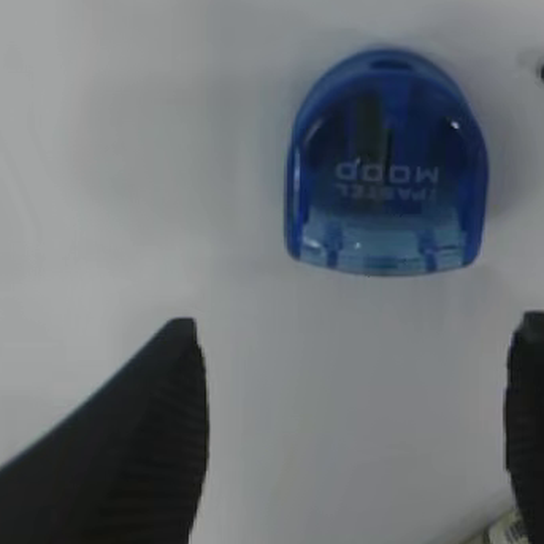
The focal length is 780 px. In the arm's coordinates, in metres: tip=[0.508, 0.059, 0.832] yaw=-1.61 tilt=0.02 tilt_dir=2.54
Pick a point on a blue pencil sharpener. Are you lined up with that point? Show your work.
Blue pencil sharpener: at (389, 175)
Going straight down, the gripper lands at: (352, 265)
Offset right in the picture: about 0.006 m
Offset up in the picture: about 0.017 m
Picture right, in the arm's axes = (cos(yaw), sin(yaw)) = (cos(-1.61), sin(-1.61)) = (-0.039, -0.999)
Picture up, in the arm's axes = (-sin(yaw), cos(yaw)) = (0.999, -0.039)
Move = offset right * picture right + offset up * picture up = 0.006 * (-0.039, -0.999) + 0.017 * (0.999, -0.039) = (0.017, -0.007) m
New position = tip + move = (0.508, 0.059) + (0.017, -0.007) = (0.525, 0.052) m
Distance to move = sqrt(0.017^2 + (-0.007)^2) = 0.018 m
Lined up (within 0.02 m)? 0.018 < 0.02, so yes
